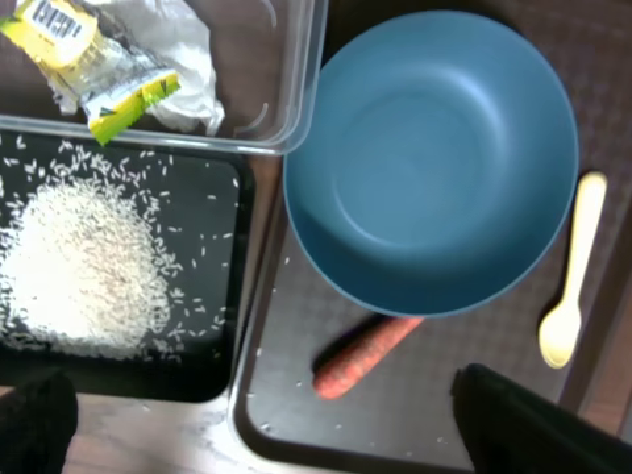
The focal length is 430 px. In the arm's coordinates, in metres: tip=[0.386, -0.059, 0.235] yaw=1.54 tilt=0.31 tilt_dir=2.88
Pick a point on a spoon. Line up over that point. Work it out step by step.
Spoon: at (561, 324)
Going straight down, the gripper lands at: (236, 233)
Error right in the image ≈ 0.272 m
Error up in the image ≈ -0.076 m
Image right, in the arm's axes = (cos(yaw), sin(yaw)) = (cos(1.54), sin(1.54)) = (0.031, 1.000)
Image up, in the arm's axes = (-sin(yaw), cos(yaw)) = (-1.000, 0.031)
Move = error right × image right + error up × image up = 0.272 × (0.031, 1.000) + (-0.076) × (-1.000, 0.031) = (0.084, 0.270) m
Target = tip + move = (0.386, -0.059) + (0.084, 0.270) = (0.470, 0.211) m
Length of the move = √(0.084² + 0.270²) = 0.283 m
Already lined up (within 0.02 m)? 0.283 ≥ 0.02, so no
